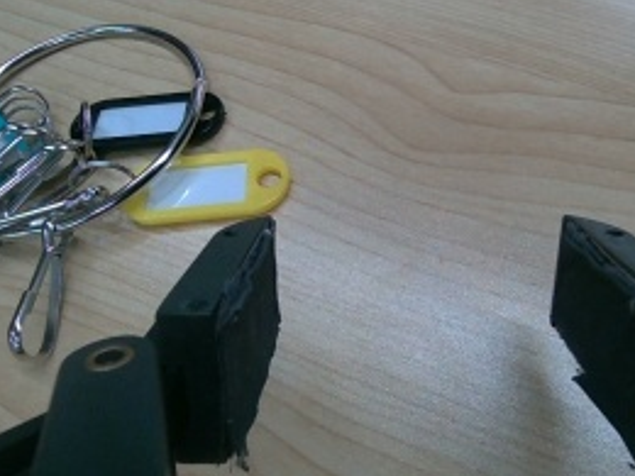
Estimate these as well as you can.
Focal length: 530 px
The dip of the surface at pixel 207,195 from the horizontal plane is 2°.
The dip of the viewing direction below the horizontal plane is 60°.
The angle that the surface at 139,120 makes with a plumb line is 85°.
